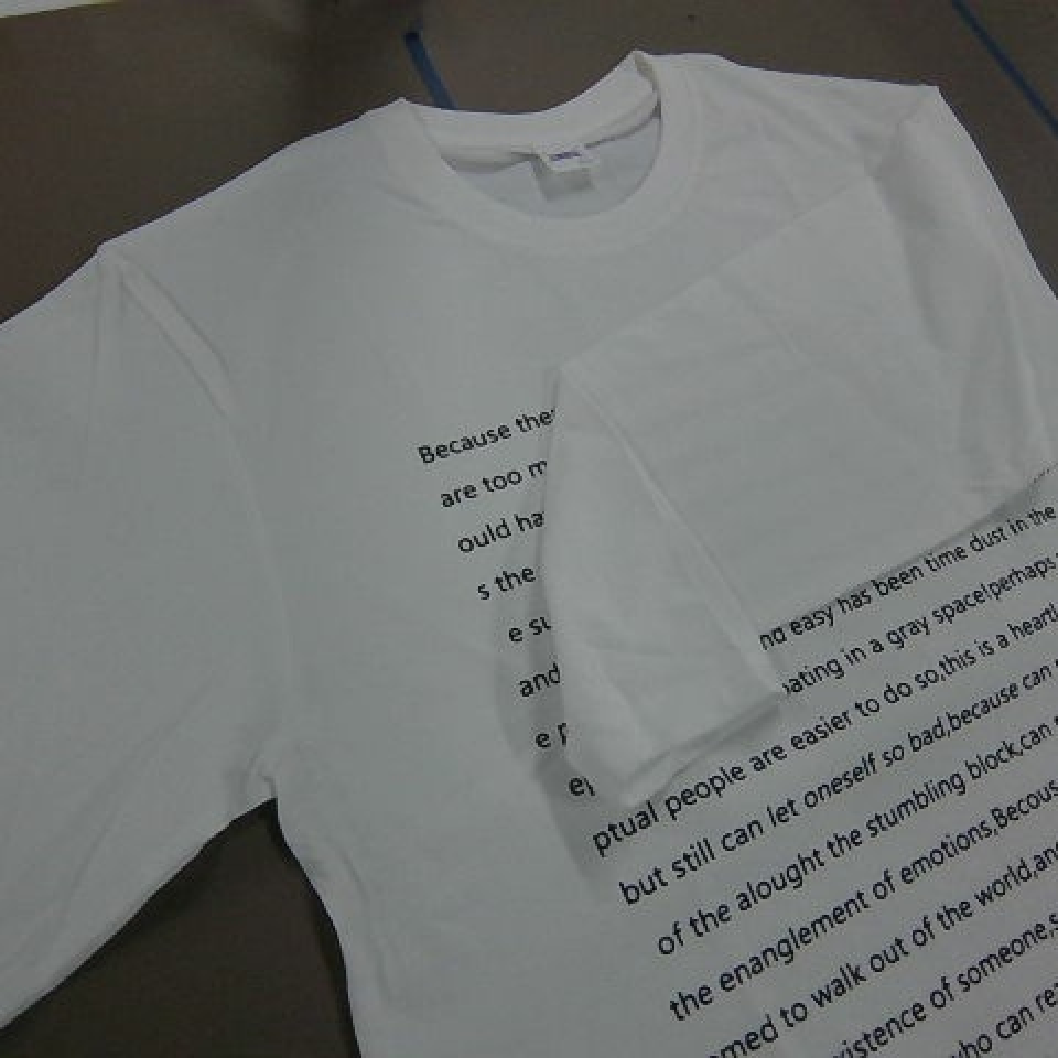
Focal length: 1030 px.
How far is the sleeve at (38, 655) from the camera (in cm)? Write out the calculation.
Actual size ~ 27.6 cm
Opposite edges: (38, 305), (38, 995)
Apparent size = 995 - 305 = 690 px
Distance from the camera = focal length * actual size / apparent size = 1030 * 27.6 / 690 = 41.2 cm
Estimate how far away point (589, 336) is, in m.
0.51
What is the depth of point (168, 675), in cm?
39.3
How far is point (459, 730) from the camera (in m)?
0.41
